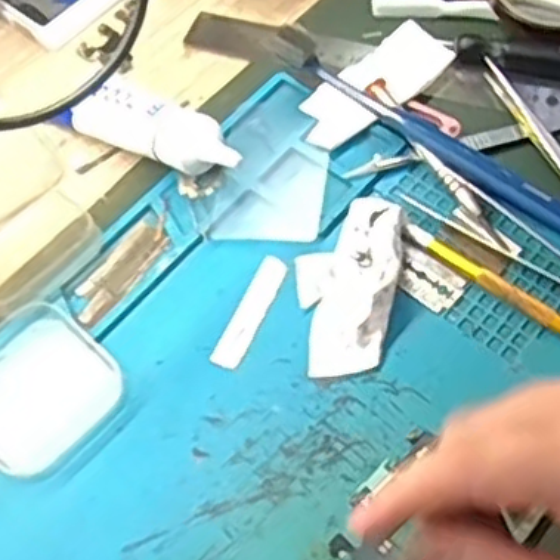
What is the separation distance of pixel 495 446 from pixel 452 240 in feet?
0.57

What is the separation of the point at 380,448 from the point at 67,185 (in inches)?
8.58

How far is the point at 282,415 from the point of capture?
39.5 cm

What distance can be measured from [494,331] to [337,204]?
102 millimetres

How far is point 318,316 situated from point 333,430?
53mm

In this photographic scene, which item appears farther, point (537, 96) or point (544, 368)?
point (537, 96)

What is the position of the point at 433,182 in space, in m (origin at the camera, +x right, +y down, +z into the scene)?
(0.077, -0.049, 0.435)

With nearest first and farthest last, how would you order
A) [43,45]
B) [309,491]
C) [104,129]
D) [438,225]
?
1. [309,491]
2. [438,225]
3. [104,129]
4. [43,45]

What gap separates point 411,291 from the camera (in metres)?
0.41

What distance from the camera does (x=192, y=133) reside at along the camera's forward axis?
0.45m

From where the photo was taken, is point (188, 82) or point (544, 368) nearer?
point (544, 368)

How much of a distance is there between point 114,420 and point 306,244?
117 mm

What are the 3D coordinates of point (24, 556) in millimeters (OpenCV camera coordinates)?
(-102, 113, 388)

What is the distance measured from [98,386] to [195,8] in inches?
9.42

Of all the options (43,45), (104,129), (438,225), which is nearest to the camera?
(438,225)

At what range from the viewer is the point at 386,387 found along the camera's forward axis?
39.2cm

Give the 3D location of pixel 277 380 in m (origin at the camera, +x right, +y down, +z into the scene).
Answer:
(0.000, 0.045, 0.403)

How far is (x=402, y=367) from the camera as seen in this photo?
0.40 meters

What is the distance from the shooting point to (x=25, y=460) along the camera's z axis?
1.319 ft

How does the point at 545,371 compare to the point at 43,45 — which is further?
the point at 43,45

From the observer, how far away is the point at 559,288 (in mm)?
393

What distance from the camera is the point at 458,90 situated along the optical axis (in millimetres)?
471

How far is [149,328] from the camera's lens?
42.7 cm
